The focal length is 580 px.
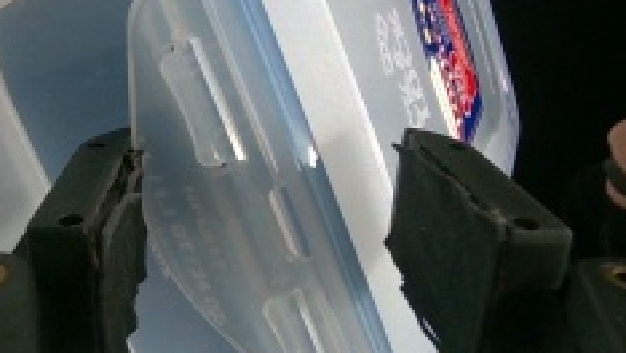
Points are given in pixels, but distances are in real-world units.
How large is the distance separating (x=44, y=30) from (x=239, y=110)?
0.047 metres

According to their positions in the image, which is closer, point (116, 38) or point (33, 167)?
point (116, 38)

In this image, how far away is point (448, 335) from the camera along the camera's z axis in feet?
0.272

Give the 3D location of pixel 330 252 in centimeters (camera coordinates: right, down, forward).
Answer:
(0.2, 1.2, 9.4)

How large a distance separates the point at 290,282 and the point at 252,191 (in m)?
0.017

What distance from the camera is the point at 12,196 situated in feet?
0.377

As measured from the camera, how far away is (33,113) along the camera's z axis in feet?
0.374

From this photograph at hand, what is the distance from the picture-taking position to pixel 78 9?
0.319 ft

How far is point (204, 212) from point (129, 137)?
0.017 meters

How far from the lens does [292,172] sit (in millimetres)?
89

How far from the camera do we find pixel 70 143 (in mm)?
112

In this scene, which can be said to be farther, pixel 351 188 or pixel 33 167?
pixel 33 167

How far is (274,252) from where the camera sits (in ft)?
0.308

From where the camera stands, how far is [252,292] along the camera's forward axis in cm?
9.8

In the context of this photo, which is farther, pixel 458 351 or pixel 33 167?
pixel 33 167

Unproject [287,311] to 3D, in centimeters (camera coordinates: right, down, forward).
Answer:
(-0.5, 2.2, 9.8)

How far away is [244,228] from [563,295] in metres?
0.045

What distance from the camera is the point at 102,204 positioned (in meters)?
0.071

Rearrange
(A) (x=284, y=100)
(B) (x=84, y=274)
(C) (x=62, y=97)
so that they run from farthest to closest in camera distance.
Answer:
(C) (x=62, y=97), (A) (x=284, y=100), (B) (x=84, y=274)

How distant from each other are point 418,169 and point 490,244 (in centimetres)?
1.9

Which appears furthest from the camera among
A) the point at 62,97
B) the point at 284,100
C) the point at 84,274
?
the point at 62,97

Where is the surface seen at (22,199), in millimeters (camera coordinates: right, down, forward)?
(-62, 5, 117)

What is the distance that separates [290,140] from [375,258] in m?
0.024
